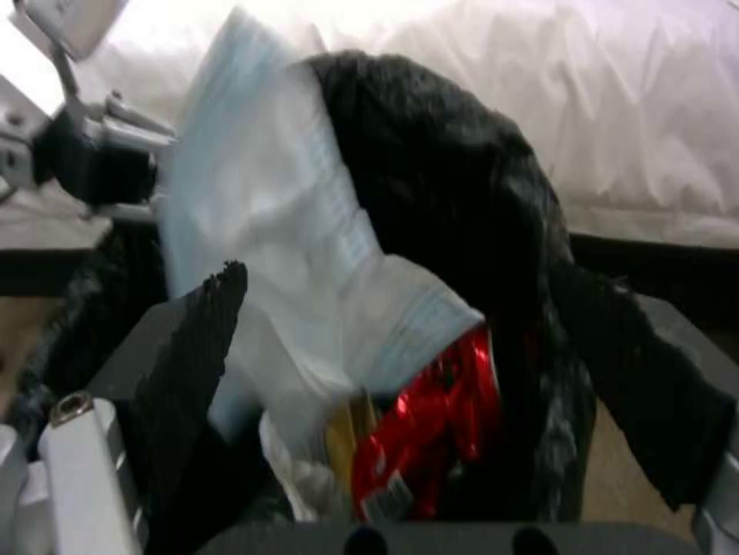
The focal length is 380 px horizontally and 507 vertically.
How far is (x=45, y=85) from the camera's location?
0.184 m

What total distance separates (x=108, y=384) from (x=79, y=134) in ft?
0.526

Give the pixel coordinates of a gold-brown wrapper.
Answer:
(342, 439)

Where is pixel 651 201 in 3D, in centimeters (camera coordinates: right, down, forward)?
(36.6, -7.1, 48.2)

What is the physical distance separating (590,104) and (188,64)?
18.31 inches

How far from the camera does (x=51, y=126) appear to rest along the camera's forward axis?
185 mm

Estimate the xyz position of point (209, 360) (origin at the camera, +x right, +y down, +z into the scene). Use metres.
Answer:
(-0.043, 0.017, 0.100)

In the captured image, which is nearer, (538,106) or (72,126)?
(72,126)

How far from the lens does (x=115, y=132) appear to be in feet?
0.639

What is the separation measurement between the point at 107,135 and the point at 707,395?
243 millimetres

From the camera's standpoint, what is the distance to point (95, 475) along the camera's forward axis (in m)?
0.061

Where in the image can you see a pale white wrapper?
(285, 216)

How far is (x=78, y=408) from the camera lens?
0.229 feet

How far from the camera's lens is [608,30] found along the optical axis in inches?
17.43

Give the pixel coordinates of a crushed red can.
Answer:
[431,415]

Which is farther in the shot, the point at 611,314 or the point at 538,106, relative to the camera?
the point at 538,106

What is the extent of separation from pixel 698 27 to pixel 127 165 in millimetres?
614

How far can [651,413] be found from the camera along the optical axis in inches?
3.30

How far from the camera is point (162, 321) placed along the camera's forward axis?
0.297ft

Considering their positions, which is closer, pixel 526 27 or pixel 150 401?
pixel 150 401
